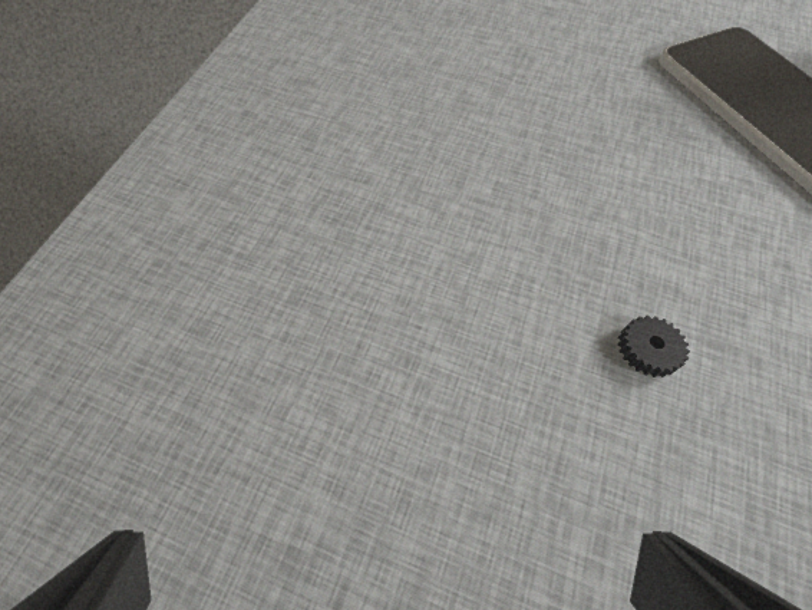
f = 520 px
**Is the target, the gear, left or right of where the fingers are? Answer in JSON.**
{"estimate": "right"}

**How should I move, left or right, to get my gripper in line with the point at (258, 274)? Answer in JSON.**
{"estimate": "left"}

**Where does the phone sit, left or right, with respect to the gripper? Answer in JSON.**
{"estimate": "right"}

**how far ahead along the gripper direction is the phone
Measure in millimeters. Answer in JSON.**
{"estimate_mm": 262}

**Left or right of the claw is the point at (105, 521)? Answer in JSON.**
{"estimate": "left"}

